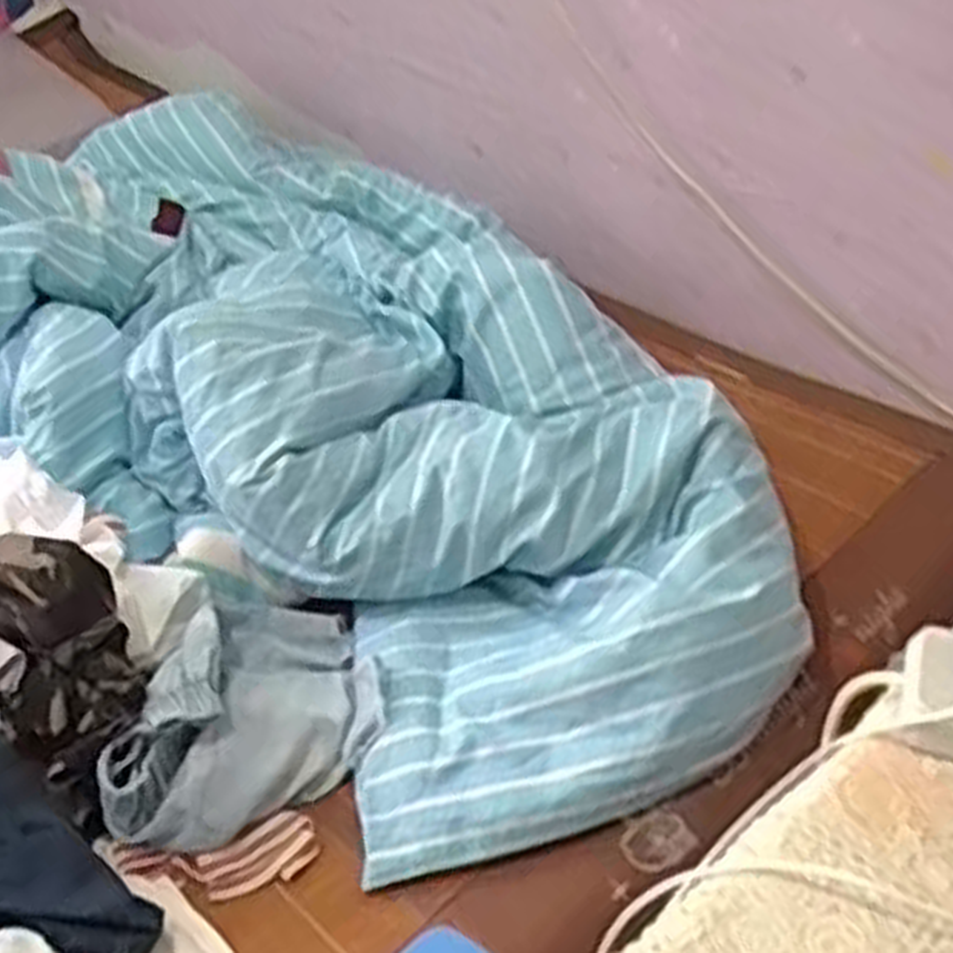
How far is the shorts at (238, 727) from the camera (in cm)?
107.0
